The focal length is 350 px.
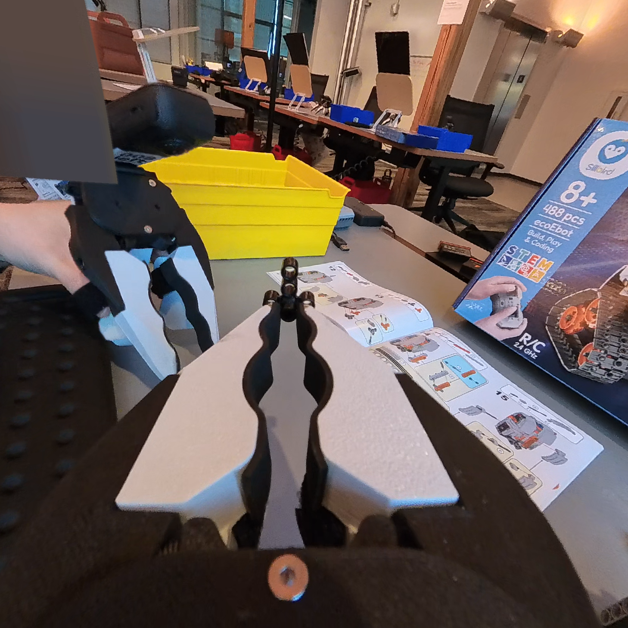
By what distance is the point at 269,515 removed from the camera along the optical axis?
198 mm

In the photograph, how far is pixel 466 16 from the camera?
2.99 m

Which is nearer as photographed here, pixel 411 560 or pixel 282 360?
pixel 411 560

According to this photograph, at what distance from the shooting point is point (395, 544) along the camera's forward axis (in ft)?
0.18

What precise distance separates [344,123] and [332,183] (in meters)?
2.56

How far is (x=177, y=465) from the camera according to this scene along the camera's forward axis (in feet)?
0.22

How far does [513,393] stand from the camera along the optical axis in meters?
0.34

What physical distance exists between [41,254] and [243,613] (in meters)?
0.29

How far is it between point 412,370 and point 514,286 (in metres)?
0.15

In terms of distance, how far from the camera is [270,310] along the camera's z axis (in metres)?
0.12

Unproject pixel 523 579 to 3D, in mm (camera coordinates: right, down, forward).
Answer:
(32, 41, 53)

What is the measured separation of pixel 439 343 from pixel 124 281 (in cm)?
30.8

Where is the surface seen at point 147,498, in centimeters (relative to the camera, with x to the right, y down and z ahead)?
(-3.1, 3.4, 6.1)

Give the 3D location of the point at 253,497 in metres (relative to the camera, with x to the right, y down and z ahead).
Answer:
(-0.013, 0.039, 0.071)

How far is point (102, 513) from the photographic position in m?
0.06

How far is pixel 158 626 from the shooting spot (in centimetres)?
4.2

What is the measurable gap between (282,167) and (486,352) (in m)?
0.46

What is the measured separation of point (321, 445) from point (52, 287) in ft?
1.14

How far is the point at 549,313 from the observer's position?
35.3 cm
